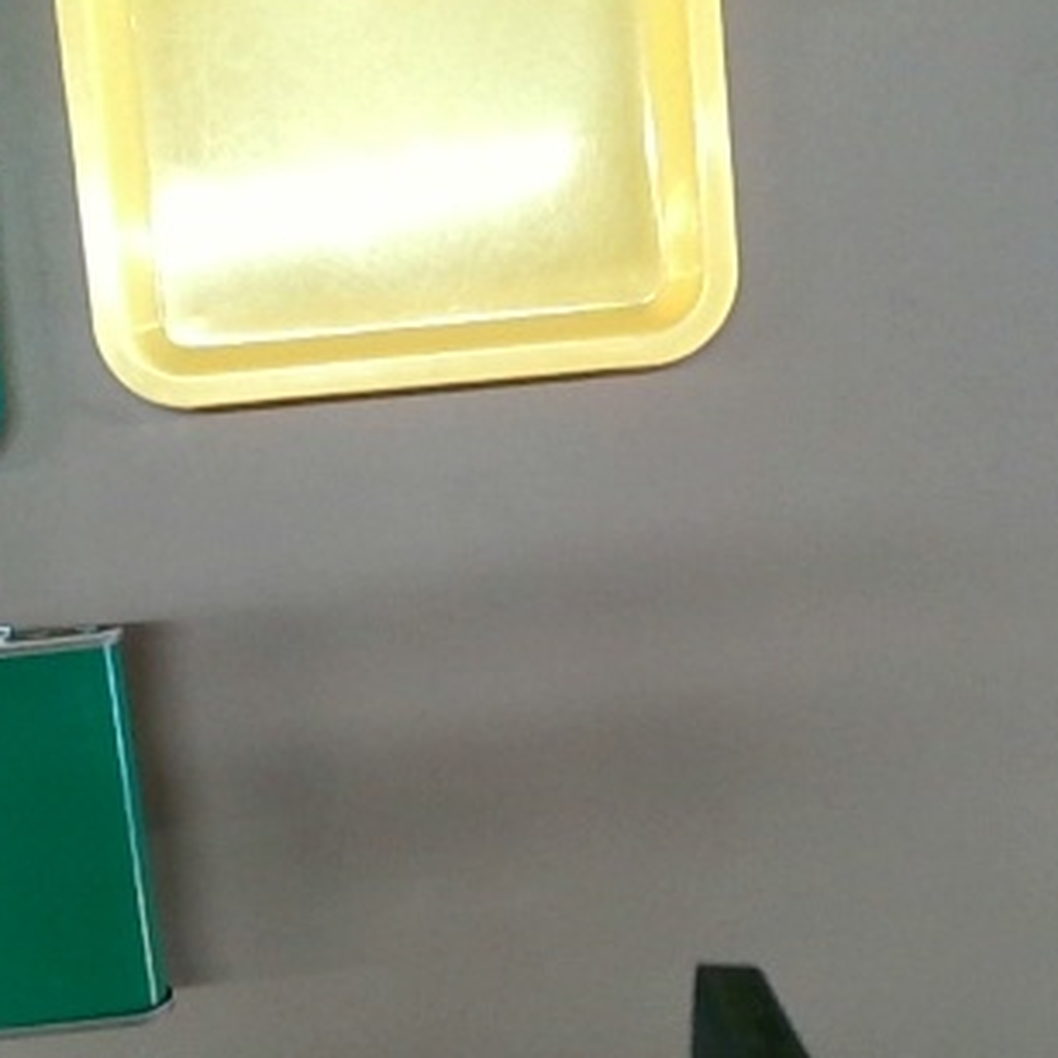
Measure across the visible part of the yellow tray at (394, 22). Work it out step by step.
Actual span ≈ 26.6 cm
Edges: (65, 48), (722, 4)
Span in the image = sqrt((722 - 65)^2 + (48 - 4)^2) = 658 px
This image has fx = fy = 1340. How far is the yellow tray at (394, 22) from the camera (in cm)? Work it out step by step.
Distance = focal length * actual span / span in the image = 1340 * 26.6 / 658 = 54.2 cm
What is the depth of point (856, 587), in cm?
58.8
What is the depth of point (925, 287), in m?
0.57
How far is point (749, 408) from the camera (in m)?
0.58
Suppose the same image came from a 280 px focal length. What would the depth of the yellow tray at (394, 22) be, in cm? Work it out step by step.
Distance = focal length * actual span / span in the image = 280 * 26.6 / 658 = 11.3 cm
